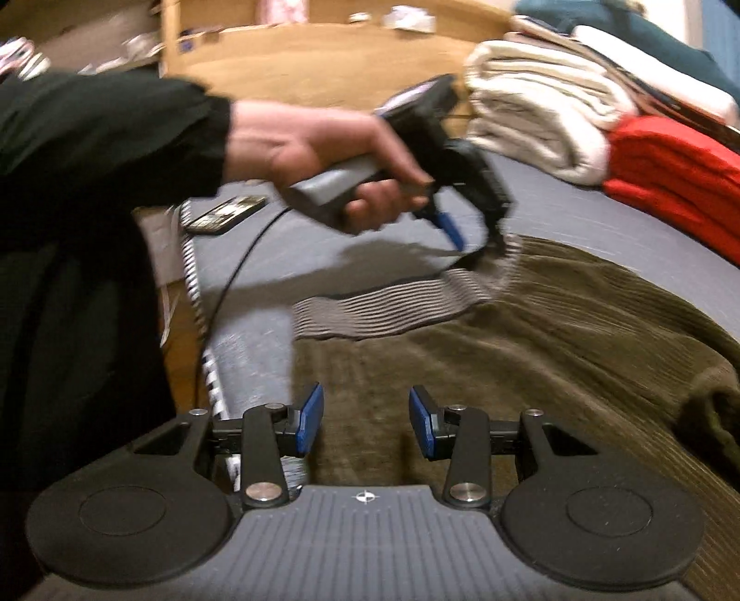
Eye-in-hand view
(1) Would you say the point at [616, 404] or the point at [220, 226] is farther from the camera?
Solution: The point at [220, 226], I'd say.
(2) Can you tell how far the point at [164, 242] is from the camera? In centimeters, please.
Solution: Somewhere near 97.4 cm.
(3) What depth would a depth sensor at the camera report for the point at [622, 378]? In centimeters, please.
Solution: 21.0 cm from the camera.
